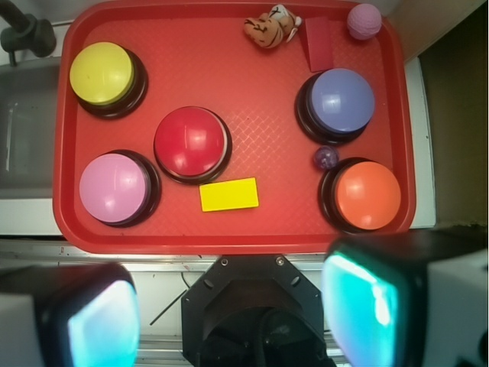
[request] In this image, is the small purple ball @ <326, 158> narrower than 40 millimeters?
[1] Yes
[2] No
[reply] 1
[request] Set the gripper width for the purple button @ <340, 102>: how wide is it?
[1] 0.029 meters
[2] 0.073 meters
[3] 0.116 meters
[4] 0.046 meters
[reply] 2
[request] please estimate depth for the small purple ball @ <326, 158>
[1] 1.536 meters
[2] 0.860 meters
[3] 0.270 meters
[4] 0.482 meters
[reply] 3
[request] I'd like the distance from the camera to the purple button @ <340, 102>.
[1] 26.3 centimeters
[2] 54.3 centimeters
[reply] 1
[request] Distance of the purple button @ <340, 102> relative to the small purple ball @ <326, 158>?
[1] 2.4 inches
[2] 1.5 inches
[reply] 1
